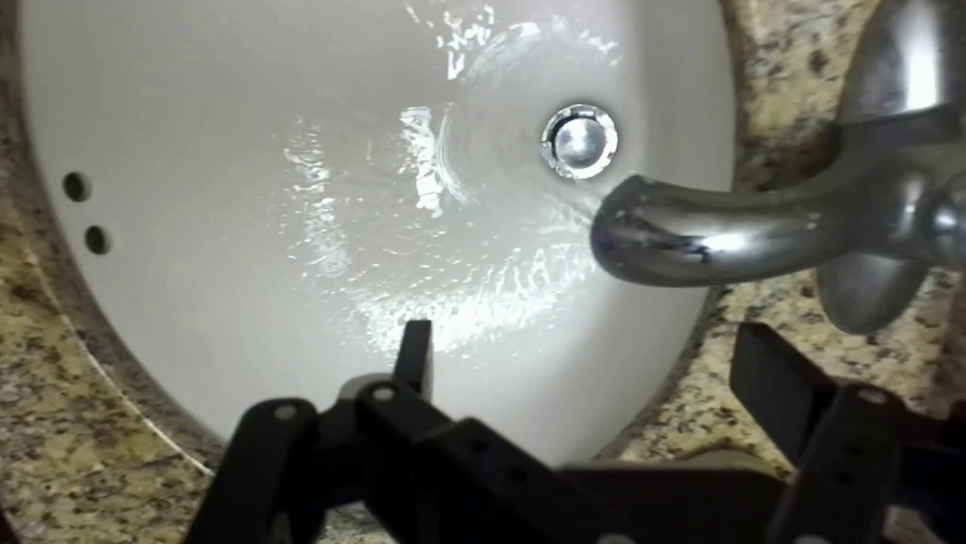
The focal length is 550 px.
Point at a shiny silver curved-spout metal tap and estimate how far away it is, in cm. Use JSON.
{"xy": [866, 224], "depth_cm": 19.8}
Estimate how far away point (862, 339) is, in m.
0.288
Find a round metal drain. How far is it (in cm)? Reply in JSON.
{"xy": [578, 140], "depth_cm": 39.9}
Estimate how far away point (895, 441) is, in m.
0.095
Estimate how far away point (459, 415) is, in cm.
41.1
